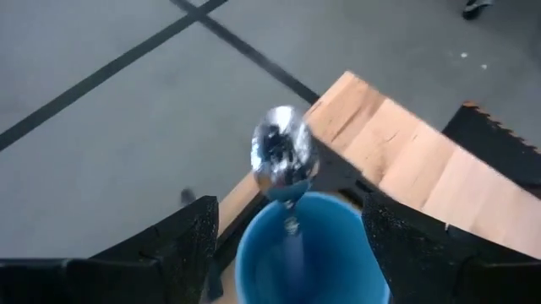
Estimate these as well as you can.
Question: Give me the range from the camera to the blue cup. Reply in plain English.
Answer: I'd say 17.3 cm.

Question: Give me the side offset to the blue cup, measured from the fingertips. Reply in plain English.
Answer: 3.2 cm right, more or less.

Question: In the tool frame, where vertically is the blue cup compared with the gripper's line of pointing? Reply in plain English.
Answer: Moving 5.0 cm down aligns it.

